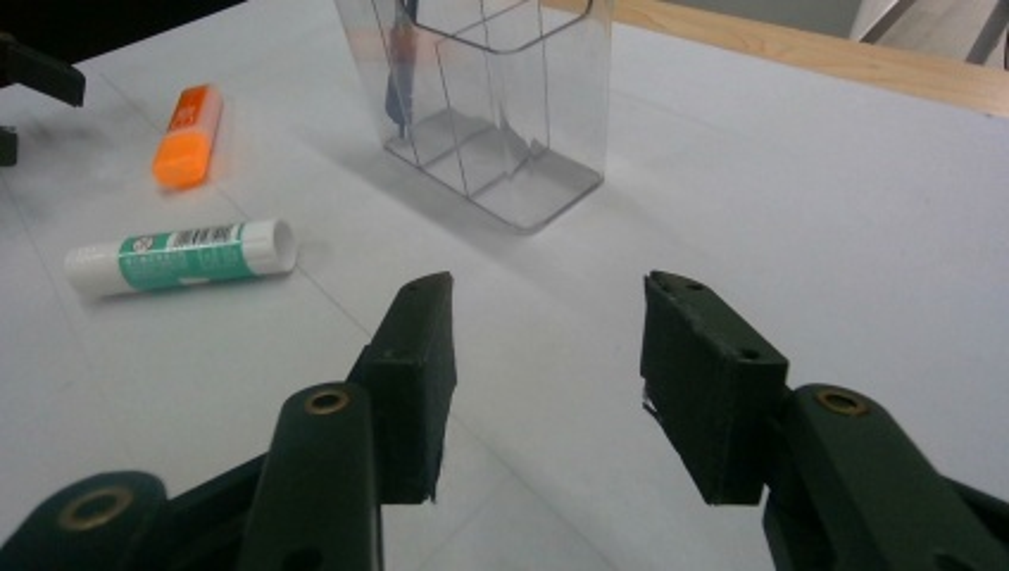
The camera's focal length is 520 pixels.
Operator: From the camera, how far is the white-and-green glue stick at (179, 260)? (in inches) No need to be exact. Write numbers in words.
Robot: Nine inches.
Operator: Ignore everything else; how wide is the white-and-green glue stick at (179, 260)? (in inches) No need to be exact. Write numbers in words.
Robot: One inch.
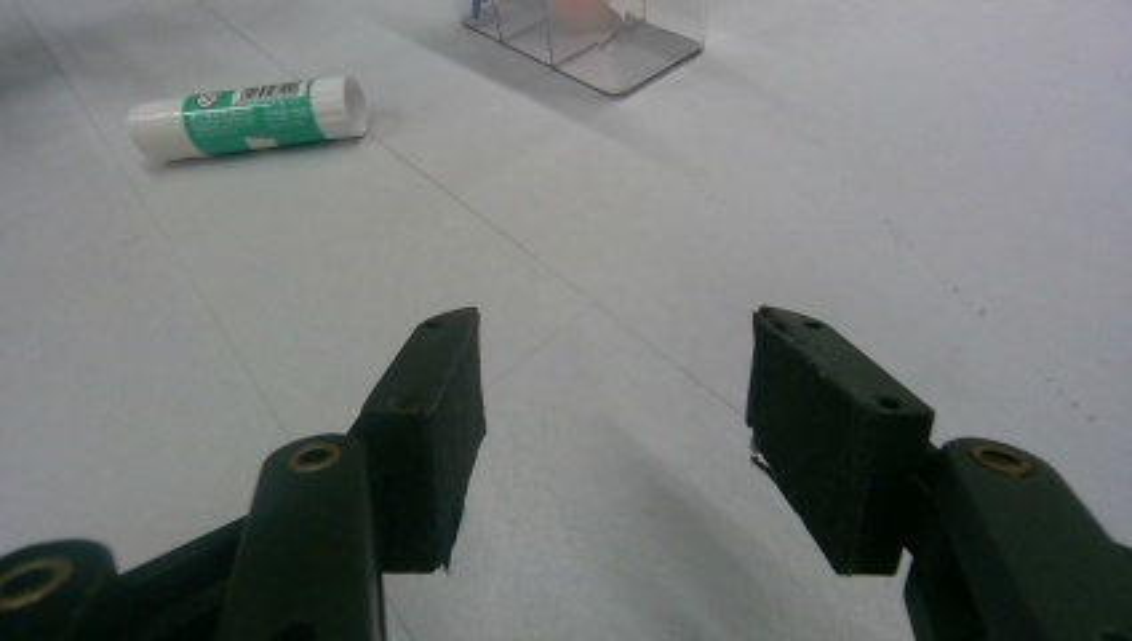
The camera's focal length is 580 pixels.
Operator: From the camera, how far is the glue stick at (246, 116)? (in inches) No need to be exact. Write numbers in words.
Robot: Nine inches.
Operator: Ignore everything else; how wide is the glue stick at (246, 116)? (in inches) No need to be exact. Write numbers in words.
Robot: One inch.
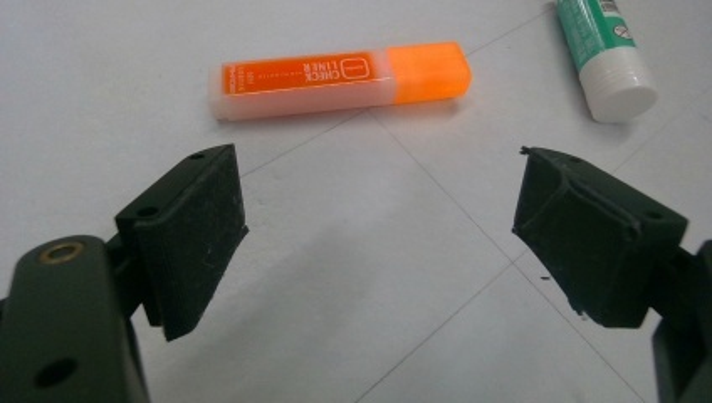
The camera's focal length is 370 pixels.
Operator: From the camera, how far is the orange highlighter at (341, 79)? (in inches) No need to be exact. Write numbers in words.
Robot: Six inches.
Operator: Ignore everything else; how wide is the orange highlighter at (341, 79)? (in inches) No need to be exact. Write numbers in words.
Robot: One inch.
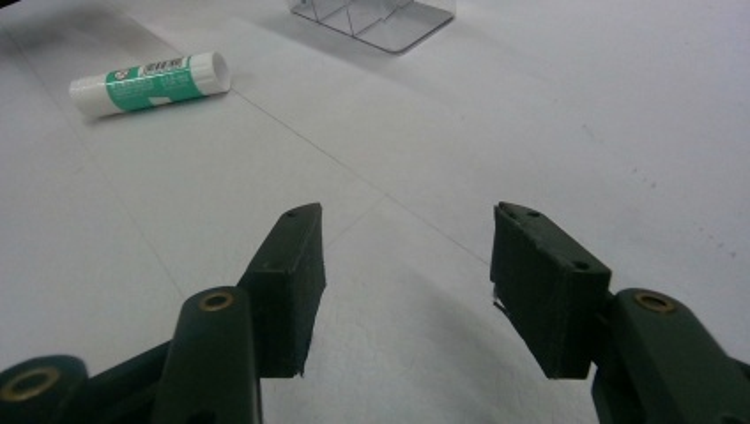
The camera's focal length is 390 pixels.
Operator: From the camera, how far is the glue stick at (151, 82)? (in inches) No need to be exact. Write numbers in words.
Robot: Nine inches.
